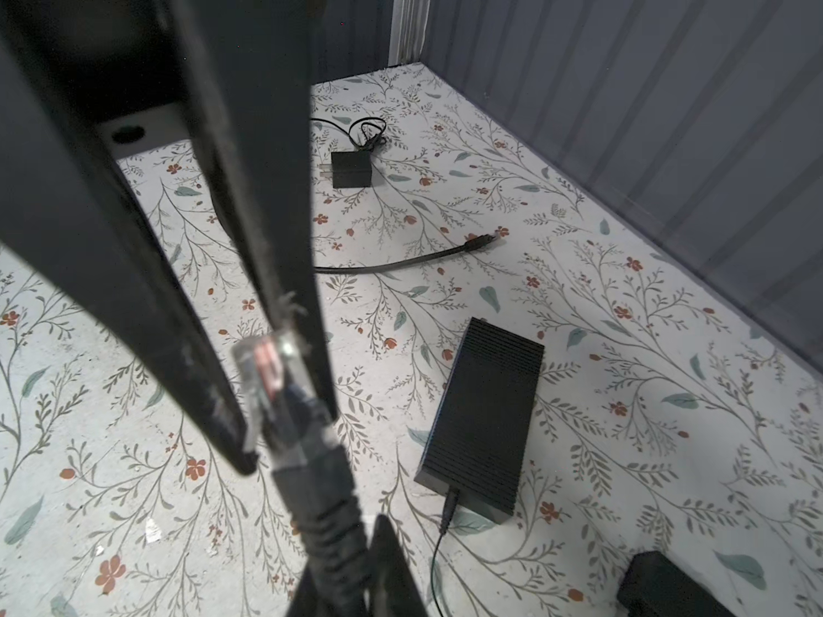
Q: From the camera's view, if a tape measure were pulled out from the gripper to reach the power adapter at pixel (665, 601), which way would it extend, right or left?
A: Right
Q: Is the horizontal gap from the power adapter to the right edge bigger than half the image width?
A: No
